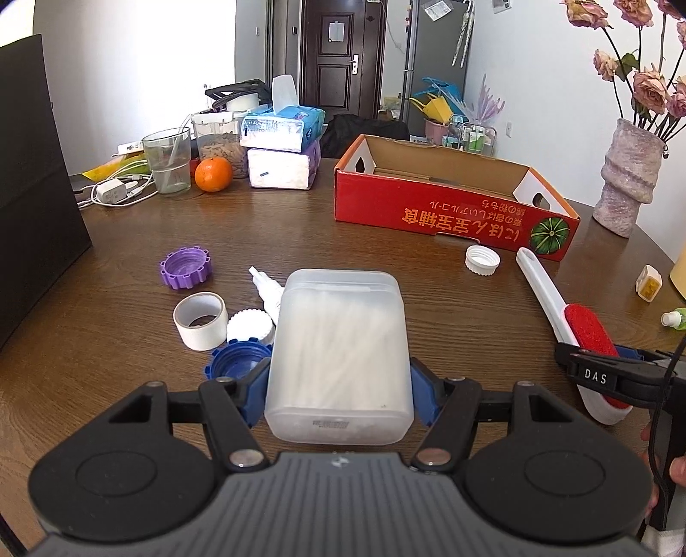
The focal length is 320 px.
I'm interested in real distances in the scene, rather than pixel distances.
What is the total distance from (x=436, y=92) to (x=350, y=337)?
2.787 metres

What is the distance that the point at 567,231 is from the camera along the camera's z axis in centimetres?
34.1

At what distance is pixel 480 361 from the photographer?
24.3cm

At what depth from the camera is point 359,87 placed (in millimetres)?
3926

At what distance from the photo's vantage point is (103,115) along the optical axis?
2.296 m

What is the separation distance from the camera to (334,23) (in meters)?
3.336

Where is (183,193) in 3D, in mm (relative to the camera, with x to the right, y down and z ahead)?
(-268, -156, 483)

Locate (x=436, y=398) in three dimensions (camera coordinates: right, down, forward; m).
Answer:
(0.031, 0.037, 0.099)

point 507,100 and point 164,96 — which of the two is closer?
point 507,100

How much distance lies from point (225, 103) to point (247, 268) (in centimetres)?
35.4

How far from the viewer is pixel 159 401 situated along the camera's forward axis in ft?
0.252

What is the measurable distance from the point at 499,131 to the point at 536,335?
1964 mm

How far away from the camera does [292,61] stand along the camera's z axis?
3510 mm

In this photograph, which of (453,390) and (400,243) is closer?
(453,390)

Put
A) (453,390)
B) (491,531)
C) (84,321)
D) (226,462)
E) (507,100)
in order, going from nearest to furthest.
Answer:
(491,531), (226,462), (453,390), (84,321), (507,100)

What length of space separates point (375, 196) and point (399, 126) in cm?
141.8

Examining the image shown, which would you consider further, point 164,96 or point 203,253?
point 164,96

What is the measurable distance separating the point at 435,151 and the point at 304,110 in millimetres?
243

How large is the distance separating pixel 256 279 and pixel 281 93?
0.328m

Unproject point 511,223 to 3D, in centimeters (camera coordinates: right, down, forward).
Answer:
(21.3, -7.8, 35.7)

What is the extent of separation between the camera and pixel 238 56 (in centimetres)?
209.9

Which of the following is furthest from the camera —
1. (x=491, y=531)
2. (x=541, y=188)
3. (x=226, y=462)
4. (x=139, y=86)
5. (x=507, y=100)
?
(x=139, y=86)

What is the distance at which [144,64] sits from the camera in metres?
1.999
